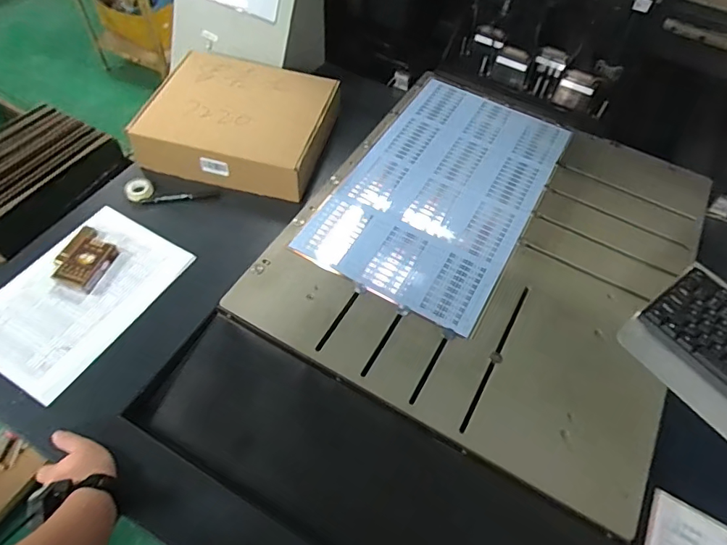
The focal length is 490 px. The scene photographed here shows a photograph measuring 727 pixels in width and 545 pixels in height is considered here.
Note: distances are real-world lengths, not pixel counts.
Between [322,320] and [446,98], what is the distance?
0.62 meters

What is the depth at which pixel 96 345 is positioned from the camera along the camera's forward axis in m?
0.73

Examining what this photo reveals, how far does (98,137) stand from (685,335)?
6.150 feet

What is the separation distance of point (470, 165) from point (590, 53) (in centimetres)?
35.1

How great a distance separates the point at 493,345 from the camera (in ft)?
2.44

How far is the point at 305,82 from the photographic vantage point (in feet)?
3.17

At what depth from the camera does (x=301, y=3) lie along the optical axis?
0.98 metres

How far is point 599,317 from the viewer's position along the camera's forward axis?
77.3cm

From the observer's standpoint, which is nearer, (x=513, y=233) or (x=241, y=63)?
(x=513, y=233)

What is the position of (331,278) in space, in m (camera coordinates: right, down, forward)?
(-0.052, 0.010, 0.798)

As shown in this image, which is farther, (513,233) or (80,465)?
(513,233)

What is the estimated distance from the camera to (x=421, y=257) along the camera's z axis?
0.83 metres

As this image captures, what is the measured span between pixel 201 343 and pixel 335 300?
0.22m

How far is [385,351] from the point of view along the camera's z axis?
72.8 centimetres

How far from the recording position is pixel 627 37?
97.2 centimetres

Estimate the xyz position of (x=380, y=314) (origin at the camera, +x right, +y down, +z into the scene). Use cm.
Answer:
(2.7, 6.6, 75.9)

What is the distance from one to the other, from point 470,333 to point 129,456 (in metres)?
0.52

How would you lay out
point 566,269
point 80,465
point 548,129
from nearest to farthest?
point 80,465, point 566,269, point 548,129

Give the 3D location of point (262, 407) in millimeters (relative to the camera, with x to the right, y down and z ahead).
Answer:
(-151, 201, 726)

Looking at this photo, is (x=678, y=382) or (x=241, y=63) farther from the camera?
(x=241, y=63)

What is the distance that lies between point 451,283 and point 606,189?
1.329ft

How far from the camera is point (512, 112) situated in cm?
108.0

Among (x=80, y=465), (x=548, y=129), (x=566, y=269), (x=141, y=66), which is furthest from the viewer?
(x=141, y=66)
